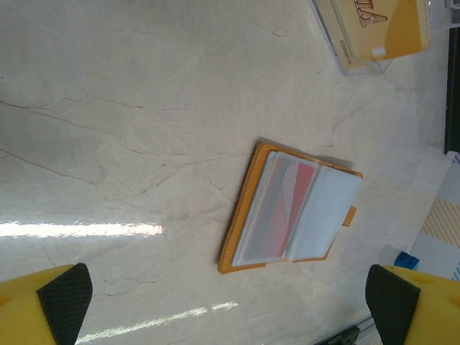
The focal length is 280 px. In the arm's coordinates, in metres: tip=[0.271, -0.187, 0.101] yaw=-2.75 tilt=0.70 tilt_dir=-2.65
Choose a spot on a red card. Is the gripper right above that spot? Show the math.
Red card: pixel (287, 201)
Where the gripper would land: (126, 192)
Error right in the image ≈ 0.126 m
Error up in the image ≈ -0.043 m
Image right, in the arm's axes = (cos(yaw), sin(yaw)) = (cos(-2.75), sin(-2.75)) = (-0.924, -0.382)
Image up, in the arm's axes = (-sin(yaw), cos(yaw)) = (0.382, -0.924)
Move = error right × image right + error up × image up = 0.126 × (-0.924, -0.382) + (-0.043) × (0.382, -0.924) = (-0.133, -0.008) m
Goal = tip + move = (0.271, -0.187) + (-0.133, -0.008) = (0.138, -0.195) m
Length of the move = √((-0.133)² + (-0.008)²) = 0.133 m
Lined up (within 0.02 m)? 0.133 ≥ 0.02, so no
